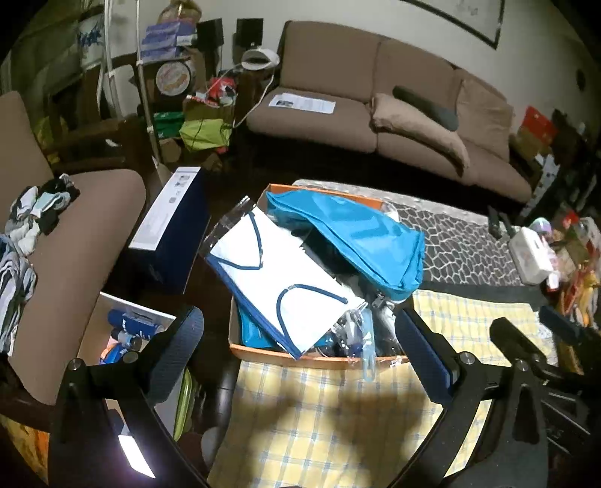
How far away from the viewer does point <457, 86> sit, in cm? No need to be exact.

~106 centimetres.

Give the depth of point <259, 349> relative to the camera. Report lengths in cm. No need to be exact.

~24 centimetres.

how much further is point <109, 199> than point <489, 302> from the cam
Report lengths in cm. No need to be exact.

~7 centimetres.

Straight-line distance, point <109, 199> to point <369, 195>, in cm? No need to be exact.

~71 centimetres.

Please report the distance between the lens and point <310, 358>. Report lengths in cm. No need to be exact.

~24 centimetres.

